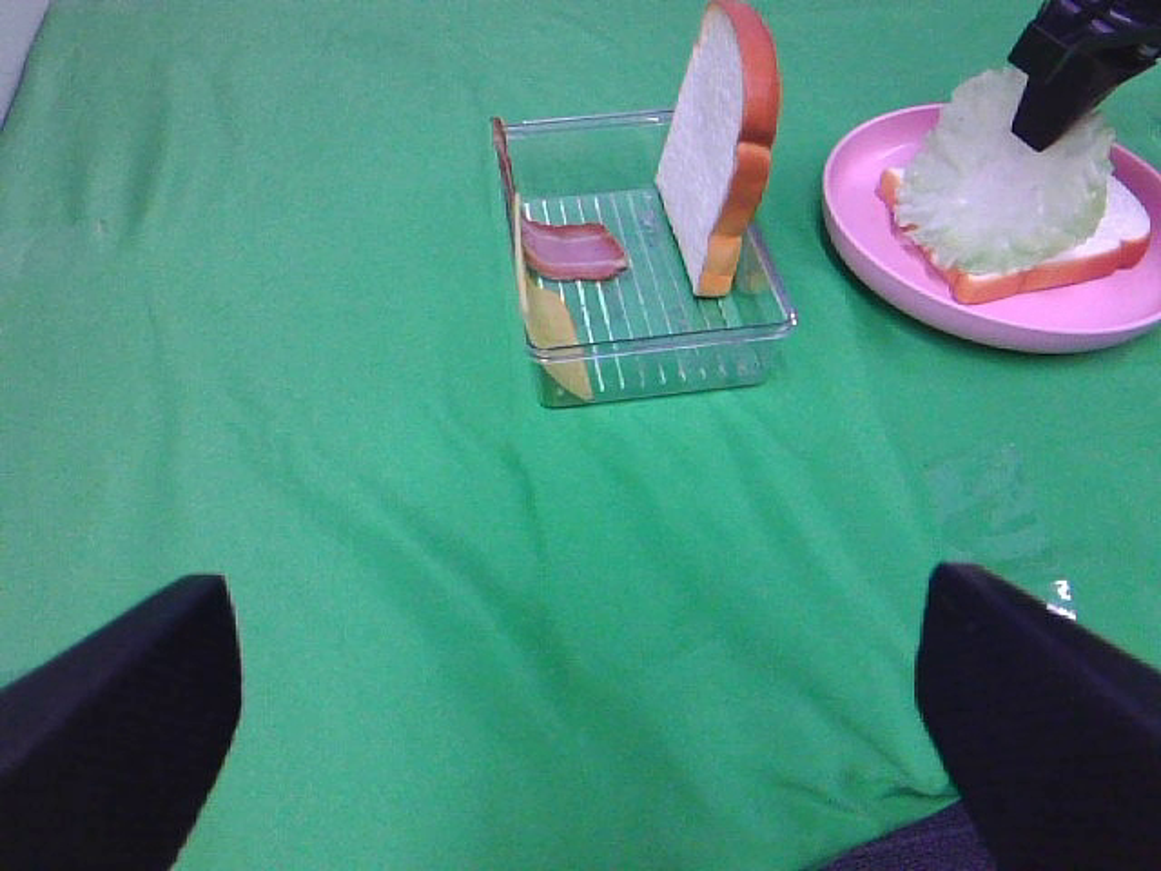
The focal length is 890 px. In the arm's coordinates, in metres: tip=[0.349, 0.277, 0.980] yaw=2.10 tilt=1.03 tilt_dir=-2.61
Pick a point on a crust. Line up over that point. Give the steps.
Crust: pixel (969, 289)
Spot straight below the gripper: below the image
Gap right in the image ~ 0.219 m
Gap up in the image ~ 0.304 m
Image right, in the arm's axes = (cos(yaw), sin(yaw)) = (cos(2.10), sin(2.10)) = (-0.505, 0.863)
Image up, in the arm's axes = (-sin(yaw), cos(yaw)) = (-0.863, -0.505)
Move = gap right * image right + gap up * image up = 0.219 * (-0.505, 0.863) + 0.304 * (-0.863, -0.505) = (-0.373, 0.035) m
Goal = tip + move = (0.349, 0.277) + (-0.373, 0.035) = (-0.024, 0.312) m
Distance to move = sqrt((-0.373)**2 + 0.035**2) = 0.375 m
Lined up before the move (within 0.02 m)? 0.375 >= 0.02, so no
